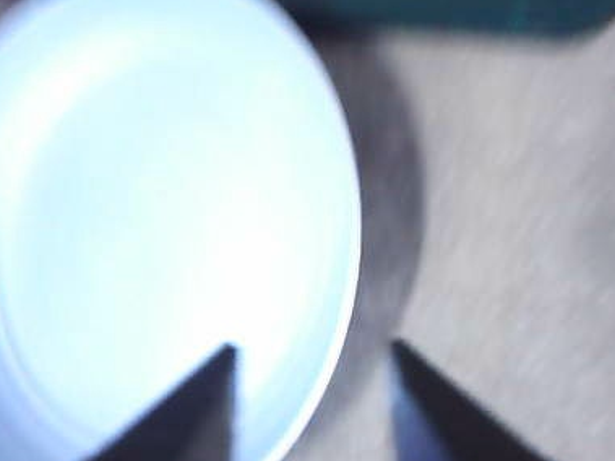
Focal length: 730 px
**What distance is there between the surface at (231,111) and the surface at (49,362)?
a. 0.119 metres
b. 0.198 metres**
a

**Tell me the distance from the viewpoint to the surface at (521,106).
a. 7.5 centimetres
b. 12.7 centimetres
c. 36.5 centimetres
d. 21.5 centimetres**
d

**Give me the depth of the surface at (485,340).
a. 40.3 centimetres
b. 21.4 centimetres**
b

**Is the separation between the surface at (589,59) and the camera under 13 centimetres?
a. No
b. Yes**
a

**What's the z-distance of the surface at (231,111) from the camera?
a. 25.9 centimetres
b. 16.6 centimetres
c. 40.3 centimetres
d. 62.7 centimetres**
a

